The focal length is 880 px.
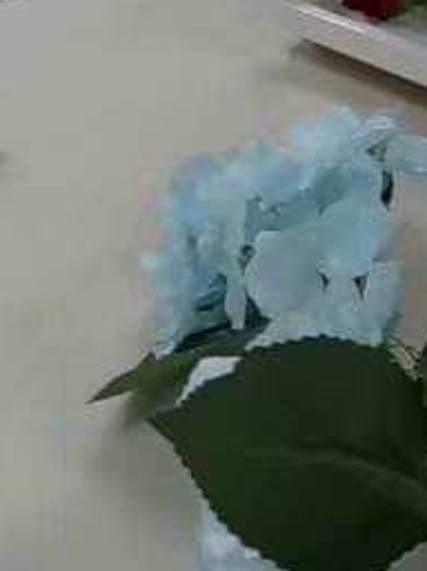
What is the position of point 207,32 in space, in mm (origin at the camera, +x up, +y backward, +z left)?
(188, -702, 2)

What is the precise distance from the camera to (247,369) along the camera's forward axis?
0.958ft

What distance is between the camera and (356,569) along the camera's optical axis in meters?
0.28

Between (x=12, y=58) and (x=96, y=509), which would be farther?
(x=12, y=58)

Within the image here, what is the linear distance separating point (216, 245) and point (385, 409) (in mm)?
139

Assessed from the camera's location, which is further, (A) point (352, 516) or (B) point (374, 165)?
(B) point (374, 165)

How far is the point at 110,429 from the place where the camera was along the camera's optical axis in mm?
401

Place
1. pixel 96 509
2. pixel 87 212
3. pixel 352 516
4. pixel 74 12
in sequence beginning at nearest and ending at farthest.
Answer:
pixel 352 516 < pixel 96 509 < pixel 87 212 < pixel 74 12

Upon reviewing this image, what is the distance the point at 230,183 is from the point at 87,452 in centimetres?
13.5

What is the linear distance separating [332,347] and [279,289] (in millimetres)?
75

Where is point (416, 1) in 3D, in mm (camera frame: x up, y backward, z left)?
(227, -734, -165)

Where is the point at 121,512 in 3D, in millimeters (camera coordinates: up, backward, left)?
(-96, -367, 40)

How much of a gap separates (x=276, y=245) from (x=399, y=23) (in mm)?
422

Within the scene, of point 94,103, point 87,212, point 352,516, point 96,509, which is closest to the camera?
point 352,516

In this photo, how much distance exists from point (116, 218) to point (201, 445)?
26.1 centimetres

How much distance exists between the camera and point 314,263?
377mm

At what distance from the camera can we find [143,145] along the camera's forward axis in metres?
0.58

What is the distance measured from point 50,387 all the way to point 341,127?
7.04 inches

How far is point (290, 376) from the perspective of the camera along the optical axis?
29.3 cm

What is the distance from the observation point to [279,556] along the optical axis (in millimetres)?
270

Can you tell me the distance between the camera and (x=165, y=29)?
2.286ft

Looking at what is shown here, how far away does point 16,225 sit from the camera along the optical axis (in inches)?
19.87

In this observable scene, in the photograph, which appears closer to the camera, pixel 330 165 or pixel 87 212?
pixel 330 165
